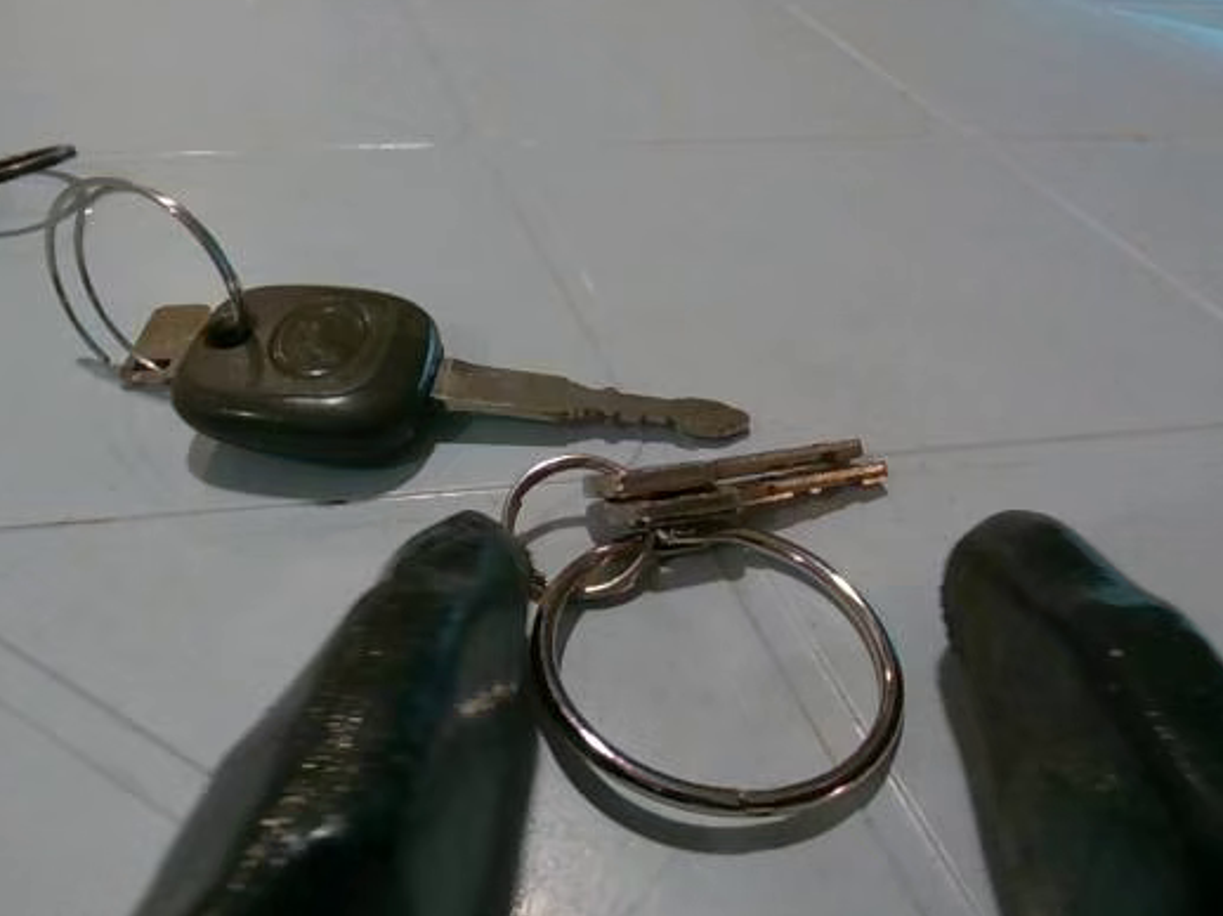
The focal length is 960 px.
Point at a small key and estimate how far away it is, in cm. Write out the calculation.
Location: (334, 374)
Edges: (170, 360), (741, 412)
Span in the image = √((741 - 170)² + (412 - 360)²) = 573 px
Actual span ≈ 8.2 cm
Depth = focal length × actual span / span in the image = 960 × 8.2 / 573 = 13.7 cm
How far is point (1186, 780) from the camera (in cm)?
6.1
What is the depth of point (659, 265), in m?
0.19
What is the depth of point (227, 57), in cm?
25.8
